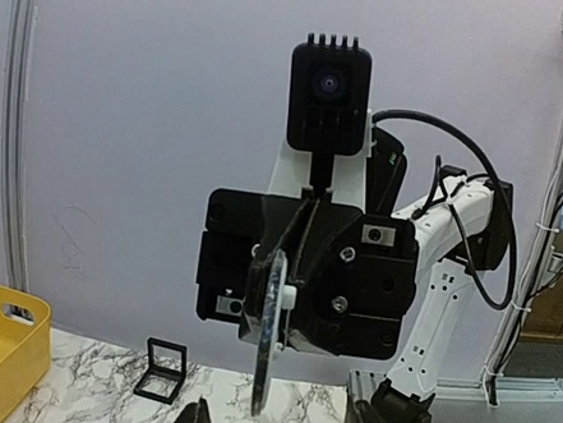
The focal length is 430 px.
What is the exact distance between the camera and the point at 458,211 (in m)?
0.420

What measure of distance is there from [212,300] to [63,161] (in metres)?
0.669

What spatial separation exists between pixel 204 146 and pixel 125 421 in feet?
1.538

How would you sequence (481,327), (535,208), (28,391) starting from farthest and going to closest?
(481,327) > (535,208) > (28,391)

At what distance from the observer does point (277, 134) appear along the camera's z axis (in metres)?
0.699

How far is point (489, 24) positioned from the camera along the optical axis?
24.15 inches

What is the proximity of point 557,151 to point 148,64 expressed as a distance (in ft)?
2.409

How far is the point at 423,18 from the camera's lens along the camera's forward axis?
623 mm

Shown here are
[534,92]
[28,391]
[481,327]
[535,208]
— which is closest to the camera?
[28,391]

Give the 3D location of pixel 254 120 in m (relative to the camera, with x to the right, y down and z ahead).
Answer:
(-0.044, -0.149, 0.696)

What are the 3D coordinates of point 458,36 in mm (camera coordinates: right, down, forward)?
(292, -284, 625)

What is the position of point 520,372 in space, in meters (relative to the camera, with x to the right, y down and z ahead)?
(1.419, 0.963, 2.178)

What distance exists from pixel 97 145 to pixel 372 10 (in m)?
0.532

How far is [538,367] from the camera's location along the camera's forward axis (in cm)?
222.6

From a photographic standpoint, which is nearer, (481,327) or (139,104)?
(139,104)

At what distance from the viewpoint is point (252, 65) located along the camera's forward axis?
671 mm

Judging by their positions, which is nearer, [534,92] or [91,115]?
[534,92]

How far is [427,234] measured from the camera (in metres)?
0.384

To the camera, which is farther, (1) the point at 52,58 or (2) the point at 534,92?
(1) the point at 52,58

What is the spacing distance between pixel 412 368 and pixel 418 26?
1.695 ft

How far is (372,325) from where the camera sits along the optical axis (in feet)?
0.621

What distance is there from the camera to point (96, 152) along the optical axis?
2.412 feet

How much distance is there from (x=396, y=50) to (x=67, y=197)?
0.656m
